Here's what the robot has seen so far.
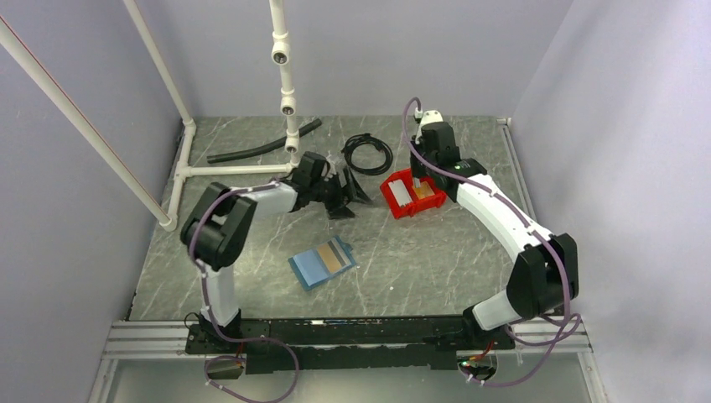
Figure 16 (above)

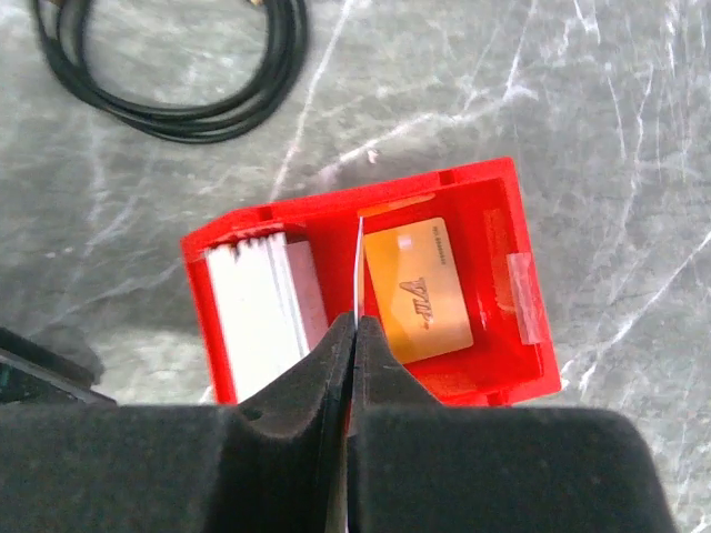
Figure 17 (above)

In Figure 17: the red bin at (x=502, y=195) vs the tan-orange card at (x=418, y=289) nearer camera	The red bin.
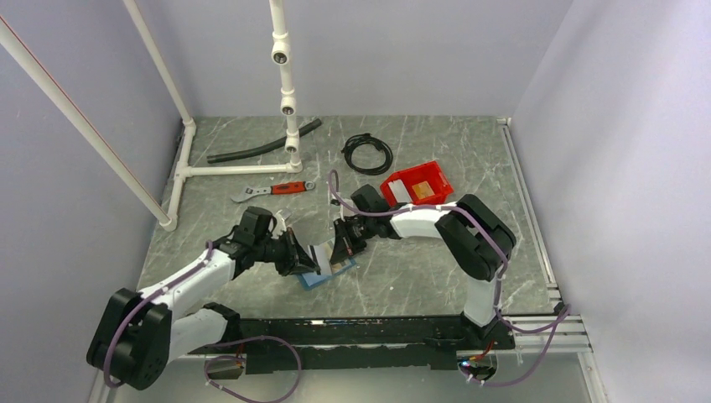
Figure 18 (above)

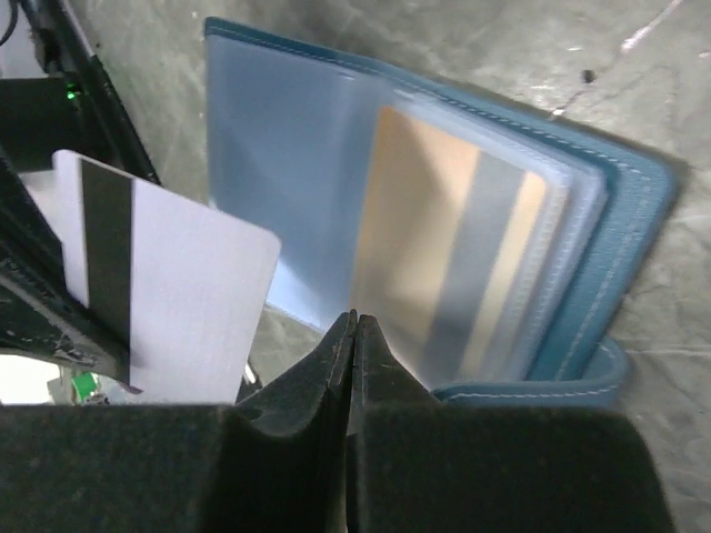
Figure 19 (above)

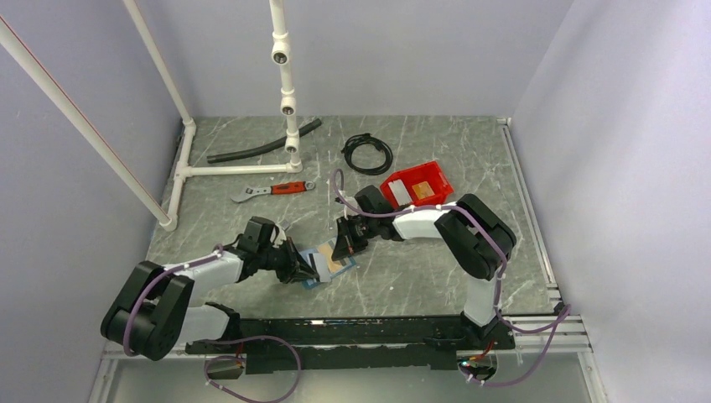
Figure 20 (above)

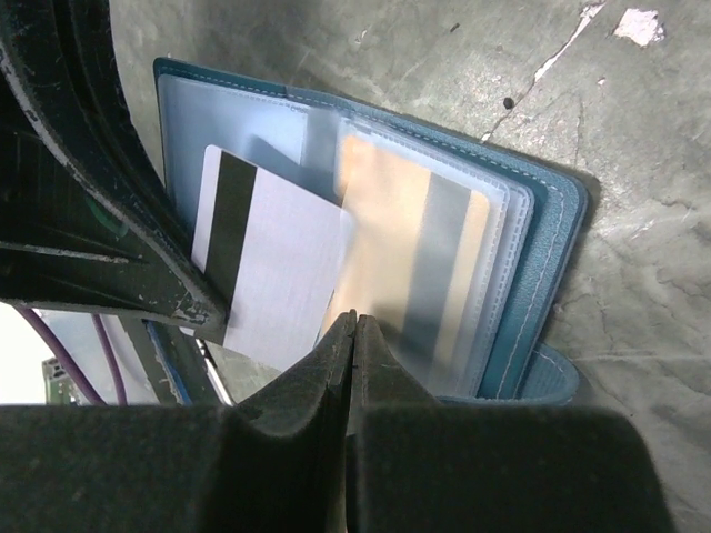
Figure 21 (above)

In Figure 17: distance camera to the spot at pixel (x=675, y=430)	31.7 centimeters.
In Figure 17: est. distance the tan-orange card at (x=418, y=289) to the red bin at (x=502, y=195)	8.8 centimeters.
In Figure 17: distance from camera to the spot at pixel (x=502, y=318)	28.3 centimeters.
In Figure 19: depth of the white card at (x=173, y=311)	13.6 centimeters.
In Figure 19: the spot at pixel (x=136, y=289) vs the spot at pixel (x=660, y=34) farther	The spot at pixel (x=136, y=289).
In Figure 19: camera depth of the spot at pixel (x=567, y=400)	9.9 centimeters.
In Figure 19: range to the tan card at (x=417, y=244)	13.3 centimeters.
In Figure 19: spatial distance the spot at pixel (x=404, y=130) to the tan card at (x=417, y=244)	3.1 centimeters.
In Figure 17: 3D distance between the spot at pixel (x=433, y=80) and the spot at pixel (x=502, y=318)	16.0 centimeters.
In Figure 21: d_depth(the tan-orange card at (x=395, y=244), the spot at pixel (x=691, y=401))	4.4 centimeters.
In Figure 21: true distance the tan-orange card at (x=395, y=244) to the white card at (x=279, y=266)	5.1 centimeters.
